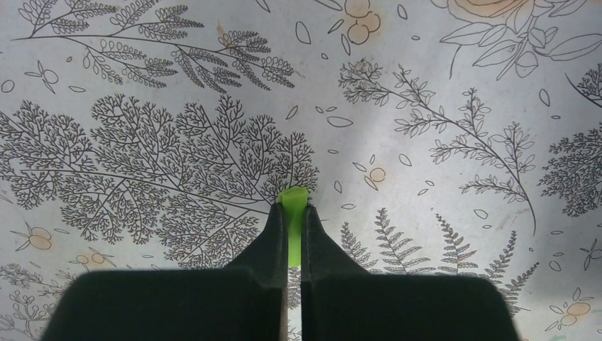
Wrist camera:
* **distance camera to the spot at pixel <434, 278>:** 3.4 cm
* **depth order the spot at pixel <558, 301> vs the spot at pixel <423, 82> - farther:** the spot at pixel <558, 301>
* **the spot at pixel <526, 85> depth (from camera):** 12.5 cm
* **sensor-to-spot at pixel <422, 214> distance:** 15.3 cm
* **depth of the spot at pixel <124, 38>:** 11.9 cm
